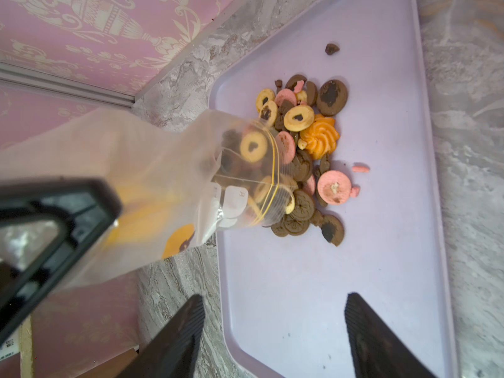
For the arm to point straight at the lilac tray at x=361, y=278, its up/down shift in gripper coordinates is 2.7 in down.
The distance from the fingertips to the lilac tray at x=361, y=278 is 5.0 in.
